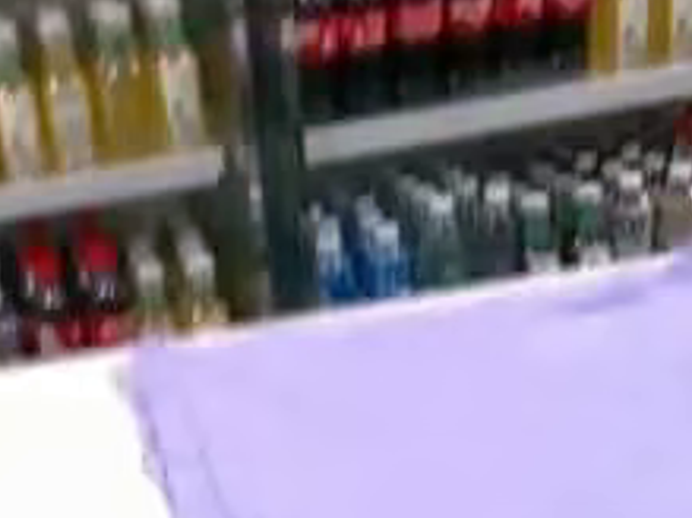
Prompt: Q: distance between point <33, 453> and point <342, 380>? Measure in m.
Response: 0.145m.

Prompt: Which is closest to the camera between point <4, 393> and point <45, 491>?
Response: Point <45, 491>.

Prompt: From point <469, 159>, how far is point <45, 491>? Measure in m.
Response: 1.208m.

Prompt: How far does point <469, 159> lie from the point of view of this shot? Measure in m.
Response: 1.560m.

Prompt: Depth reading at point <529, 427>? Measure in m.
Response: 0.448m.

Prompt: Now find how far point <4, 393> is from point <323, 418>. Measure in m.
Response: 0.157m.

